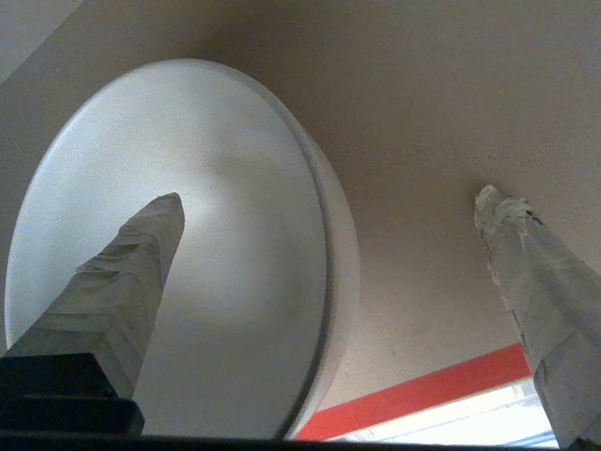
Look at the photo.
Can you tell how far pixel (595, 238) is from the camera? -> around 12.5cm
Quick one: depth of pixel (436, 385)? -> around 14.0cm
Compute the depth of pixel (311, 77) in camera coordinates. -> around 17.9cm
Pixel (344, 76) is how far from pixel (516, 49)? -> around 6.5cm
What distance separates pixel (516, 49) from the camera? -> around 14.1cm
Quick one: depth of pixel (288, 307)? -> around 15.6cm
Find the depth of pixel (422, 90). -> around 15.6cm
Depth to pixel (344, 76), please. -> around 17.2cm
